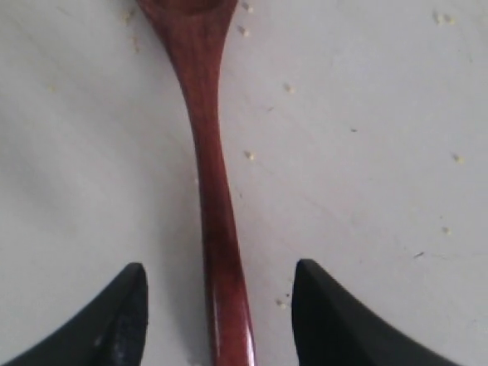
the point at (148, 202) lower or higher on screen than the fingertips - higher
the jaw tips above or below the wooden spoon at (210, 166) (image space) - below
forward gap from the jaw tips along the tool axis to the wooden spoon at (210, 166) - 2.7 centimeters
